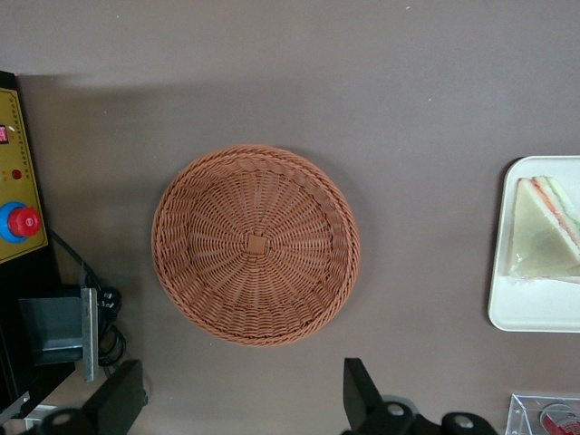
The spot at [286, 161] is 0.06 meters above the work surface.
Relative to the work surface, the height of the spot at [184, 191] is 0.04 meters.
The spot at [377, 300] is 0.00 meters above the work surface.
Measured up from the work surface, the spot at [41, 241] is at 0.03 meters.
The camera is 0.51 meters above the work surface.
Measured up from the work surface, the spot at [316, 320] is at 0.05 meters.
